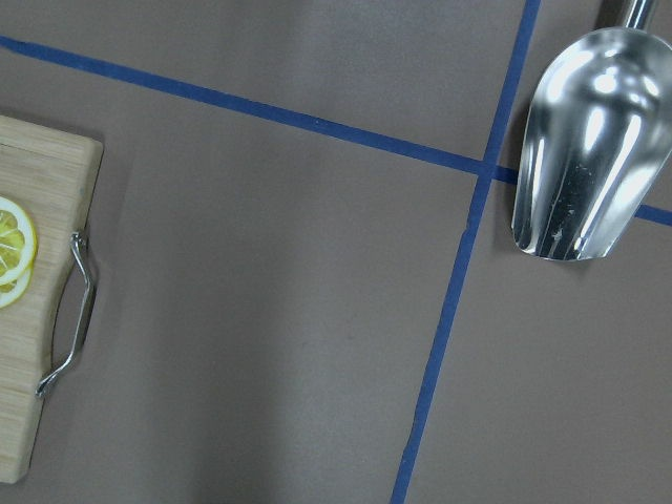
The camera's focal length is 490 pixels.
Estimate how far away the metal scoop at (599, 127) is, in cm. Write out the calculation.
Physical size ≈ 15.5 cm
Opposite edges: (579, 259), (615, 26)
Size in pixels = √((615 - 579)² + (259 - 26)²) = 236 px
Depth = focal length · physical size / size in pixels = 490 · 15.5 / 236 = 32.2 cm
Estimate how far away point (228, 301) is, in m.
0.345
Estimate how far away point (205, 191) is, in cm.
34.1
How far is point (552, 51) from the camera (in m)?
0.342
